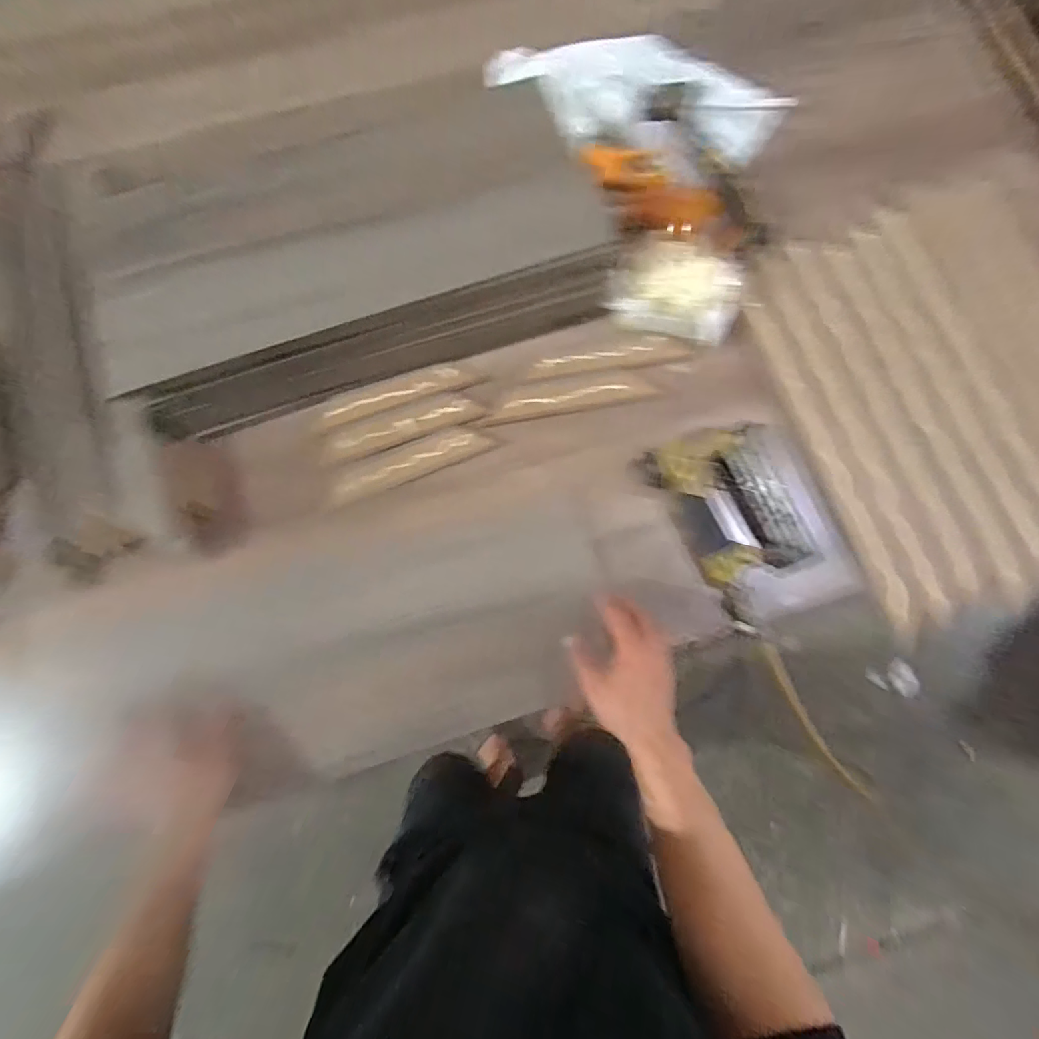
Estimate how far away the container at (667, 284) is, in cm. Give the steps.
Edges: (610, 273), (741, 302)
Physical span ≈ 17.0 cm
Span in pixels = √((741 - 610)² + (302 - 273)²) = 134 px
Focal length ≈ 480 px
Distance from the camera = focal length × physical span / span in pixels = 480 × 17.0 / 134 = 60.9 cm
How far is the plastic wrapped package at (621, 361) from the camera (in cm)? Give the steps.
Edges: (526, 374), (694, 349)
Physical span ≈ 21.7 cm
Span in pixels = √((694 - 526)² + (374 - 349)²) = 170 px
Distance from the camera = focal length × physical span / span in pixels = 480 × 21.7 / 170 = 61.3 cm
